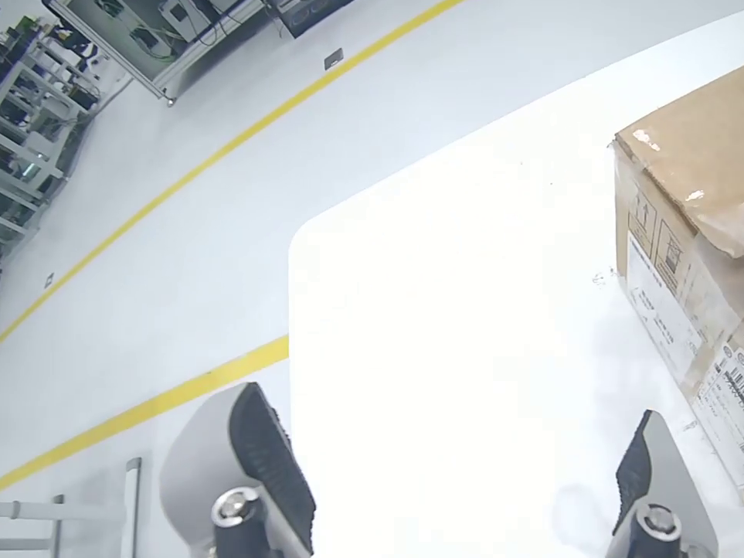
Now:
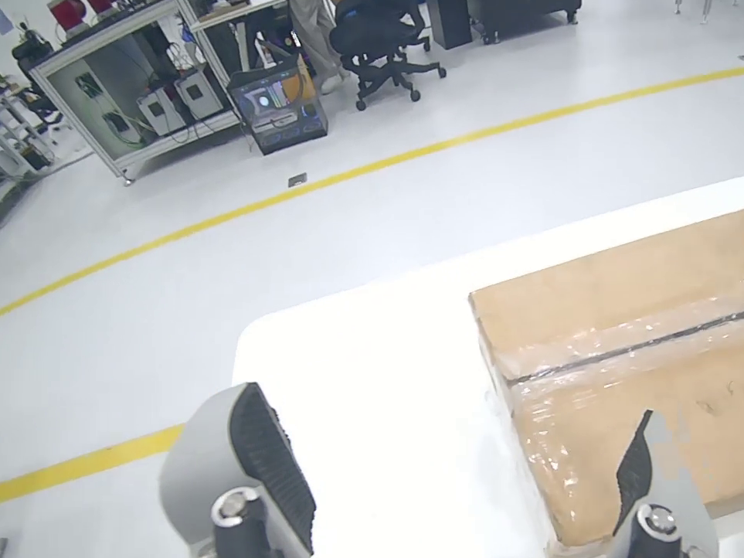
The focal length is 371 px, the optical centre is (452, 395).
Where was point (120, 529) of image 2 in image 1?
hidden
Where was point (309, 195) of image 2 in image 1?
[349, 72]
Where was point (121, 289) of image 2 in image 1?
[187, 217]
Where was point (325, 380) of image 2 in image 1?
[385, 286]
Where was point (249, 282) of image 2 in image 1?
[302, 189]
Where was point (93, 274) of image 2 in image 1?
[160, 206]
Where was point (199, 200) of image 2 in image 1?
[240, 106]
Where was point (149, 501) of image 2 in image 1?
hidden
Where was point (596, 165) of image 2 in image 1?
out of view
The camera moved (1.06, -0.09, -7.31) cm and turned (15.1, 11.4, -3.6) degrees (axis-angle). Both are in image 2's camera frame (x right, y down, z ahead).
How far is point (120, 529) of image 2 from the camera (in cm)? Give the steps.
Same point in image 1: hidden, so can't triangulate
Depth ≈ 116.1 cm
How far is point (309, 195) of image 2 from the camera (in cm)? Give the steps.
Same point in image 1: (349, 72)
Lens distortion: too large to triangulate
Depth ≈ 201.4 cm
